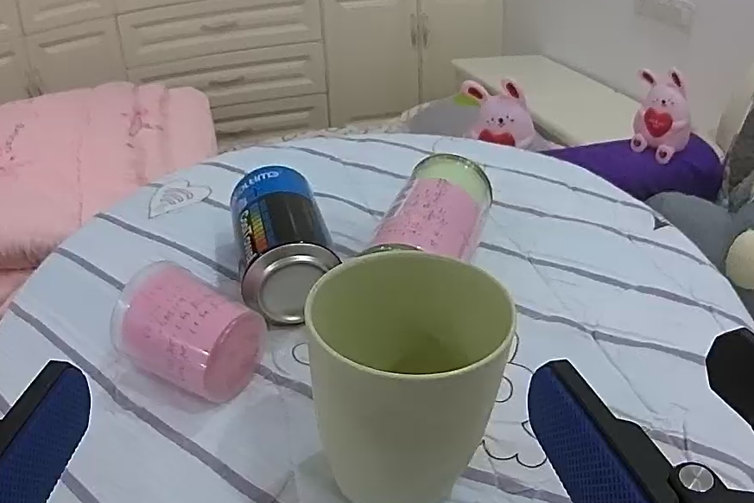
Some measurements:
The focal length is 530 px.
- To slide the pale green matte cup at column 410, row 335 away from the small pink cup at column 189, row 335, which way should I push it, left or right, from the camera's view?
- right
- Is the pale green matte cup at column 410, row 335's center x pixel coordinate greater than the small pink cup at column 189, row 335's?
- yes
